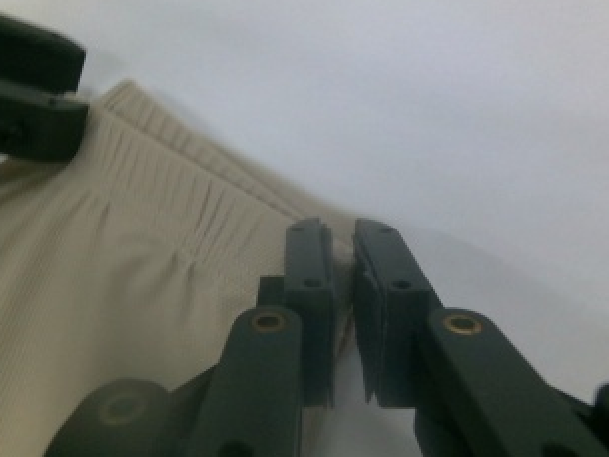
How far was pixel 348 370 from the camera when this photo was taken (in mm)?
94

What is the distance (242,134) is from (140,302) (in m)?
0.07

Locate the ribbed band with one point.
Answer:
[124,238]

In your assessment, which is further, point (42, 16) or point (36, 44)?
point (42, 16)

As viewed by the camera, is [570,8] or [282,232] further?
[570,8]

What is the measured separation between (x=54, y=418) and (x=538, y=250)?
135 mm

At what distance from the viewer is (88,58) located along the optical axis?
0.623ft

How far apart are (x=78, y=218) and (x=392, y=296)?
117mm

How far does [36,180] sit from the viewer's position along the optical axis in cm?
15.7

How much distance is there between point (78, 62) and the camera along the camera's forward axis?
0.17 m

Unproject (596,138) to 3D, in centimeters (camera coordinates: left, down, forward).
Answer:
(-9.3, -2.9, 13.9)

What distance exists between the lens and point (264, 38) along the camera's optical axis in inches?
7.17

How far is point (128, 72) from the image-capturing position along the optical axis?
181 mm

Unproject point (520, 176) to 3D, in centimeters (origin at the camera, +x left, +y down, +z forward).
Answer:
(-6.7, -1.6, 13.5)

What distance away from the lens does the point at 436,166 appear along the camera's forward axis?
140mm

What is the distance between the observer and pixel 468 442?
54 millimetres

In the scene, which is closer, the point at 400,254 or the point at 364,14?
the point at 400,254

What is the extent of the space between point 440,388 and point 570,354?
0.212 feet
